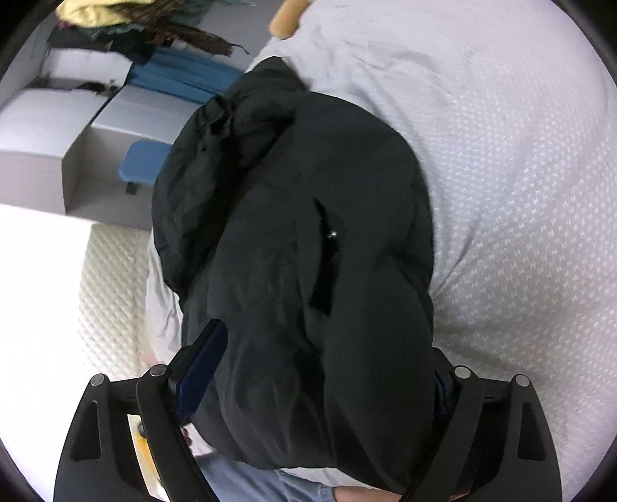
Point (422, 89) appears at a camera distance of 14 cm.
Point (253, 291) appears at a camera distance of 21 cm.
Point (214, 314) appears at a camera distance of 26 cm.
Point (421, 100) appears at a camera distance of 14 cm.
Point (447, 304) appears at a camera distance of 13 cm.
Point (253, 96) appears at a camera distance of 24 cm.
